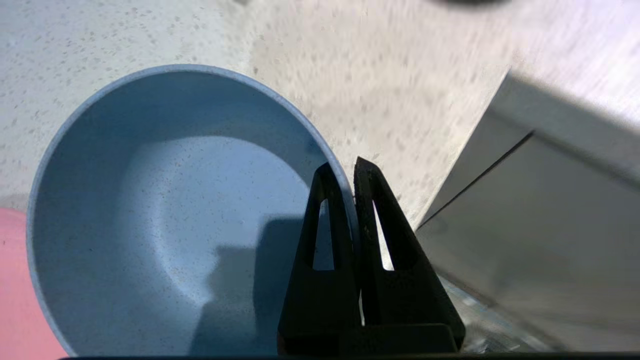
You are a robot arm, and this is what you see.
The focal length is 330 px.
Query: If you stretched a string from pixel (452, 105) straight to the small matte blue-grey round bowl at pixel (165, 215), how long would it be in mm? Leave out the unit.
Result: 178
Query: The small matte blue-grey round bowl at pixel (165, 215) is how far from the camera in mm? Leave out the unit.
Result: 164
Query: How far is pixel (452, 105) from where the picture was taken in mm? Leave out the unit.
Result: 202
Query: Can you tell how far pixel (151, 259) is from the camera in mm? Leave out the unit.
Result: 160
